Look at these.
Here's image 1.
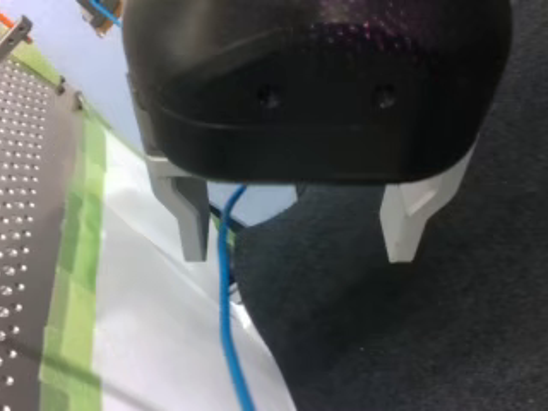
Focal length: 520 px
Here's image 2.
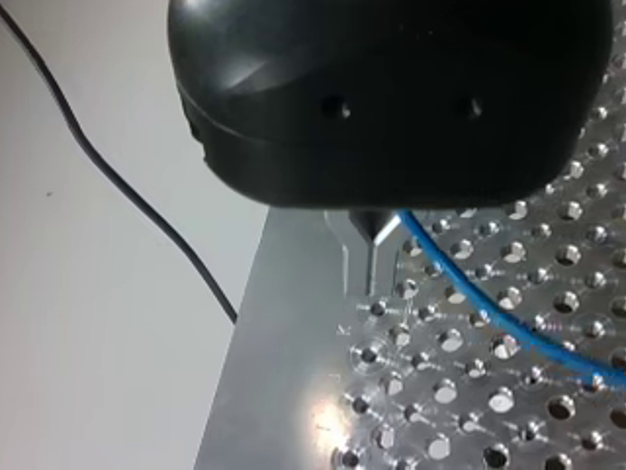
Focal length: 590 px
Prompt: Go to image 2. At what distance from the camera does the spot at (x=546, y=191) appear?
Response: By my estimate, the spot at (x=546, y=191) is 24.8 centimetres from the camera.

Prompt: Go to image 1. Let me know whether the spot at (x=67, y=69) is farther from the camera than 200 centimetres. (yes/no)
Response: no

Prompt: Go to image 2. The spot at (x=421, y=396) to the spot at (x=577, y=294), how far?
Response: The direct distance between the spot at (x=421, y=396) and the spot at (x=577, y=294) works out to 7.1 centimetres.

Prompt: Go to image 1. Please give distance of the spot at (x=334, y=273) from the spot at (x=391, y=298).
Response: Taking depth into account, the spot at (x=334, y=273) and the spot at (x=391, y=298) are 8.6 centimetres apart.

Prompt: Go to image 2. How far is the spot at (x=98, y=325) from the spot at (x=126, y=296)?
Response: The segment joining the spot at (x=98, y=325) and the spot at (x=126, y=296) has a length of 6.8 centimetres.

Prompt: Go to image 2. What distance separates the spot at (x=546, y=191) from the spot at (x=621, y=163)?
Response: Between the spot at (x=546, y=191) and the spot at (x=621, y=163), the distance is 3.2 centimetres.

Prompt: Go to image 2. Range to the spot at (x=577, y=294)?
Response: The spot at (x=577, y=294) is at a depth of 22.4 centimetres.

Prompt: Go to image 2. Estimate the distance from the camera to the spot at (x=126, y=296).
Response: The depth at the spot at (x=126, y=296) is 106.1 centimetres.

